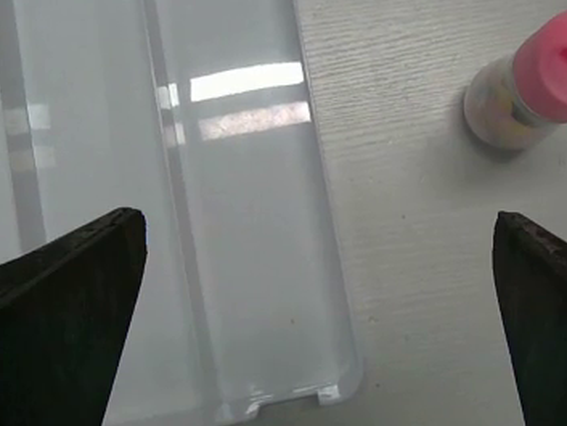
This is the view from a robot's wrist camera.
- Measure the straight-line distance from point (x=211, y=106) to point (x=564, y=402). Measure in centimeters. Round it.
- 29 cm
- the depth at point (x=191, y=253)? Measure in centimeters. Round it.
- 36 cm
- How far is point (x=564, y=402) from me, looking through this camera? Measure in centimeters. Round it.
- 10 cm
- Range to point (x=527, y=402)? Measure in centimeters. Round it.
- 12 cm
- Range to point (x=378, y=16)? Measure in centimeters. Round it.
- 36 cm
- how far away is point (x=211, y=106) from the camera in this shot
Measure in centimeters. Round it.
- 36 cm
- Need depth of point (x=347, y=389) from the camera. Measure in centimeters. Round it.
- 36 cm
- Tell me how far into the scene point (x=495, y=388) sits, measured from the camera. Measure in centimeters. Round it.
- 35 cm
